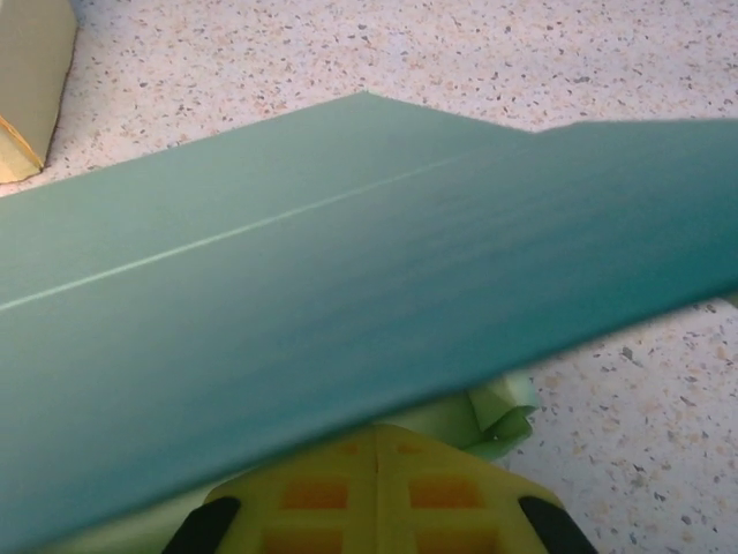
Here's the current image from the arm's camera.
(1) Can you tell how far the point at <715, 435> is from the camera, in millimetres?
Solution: 131 millimetres.
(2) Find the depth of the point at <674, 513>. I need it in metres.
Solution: 0.122 metres.
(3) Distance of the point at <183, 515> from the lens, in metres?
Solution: 0.126 metres.
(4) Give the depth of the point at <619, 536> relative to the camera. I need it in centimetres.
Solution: 12.0 centimetres.
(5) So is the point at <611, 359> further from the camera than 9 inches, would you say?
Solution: No.
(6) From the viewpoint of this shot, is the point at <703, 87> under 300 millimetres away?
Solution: Yes.
